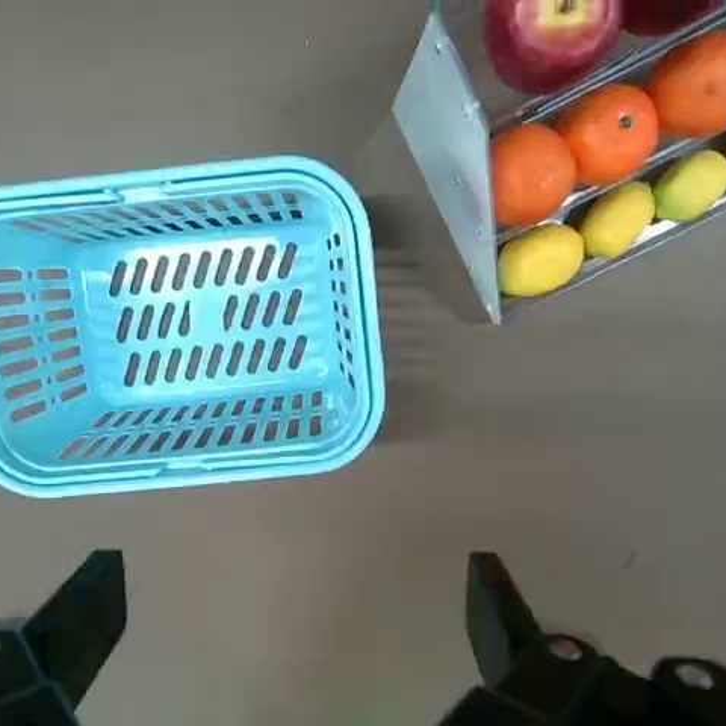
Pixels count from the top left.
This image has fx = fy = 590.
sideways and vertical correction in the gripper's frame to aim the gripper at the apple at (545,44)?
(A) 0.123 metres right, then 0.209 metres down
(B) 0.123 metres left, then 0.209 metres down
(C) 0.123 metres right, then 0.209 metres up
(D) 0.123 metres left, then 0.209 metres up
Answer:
C
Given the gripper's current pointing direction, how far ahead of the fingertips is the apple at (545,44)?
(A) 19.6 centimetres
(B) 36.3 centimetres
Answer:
A
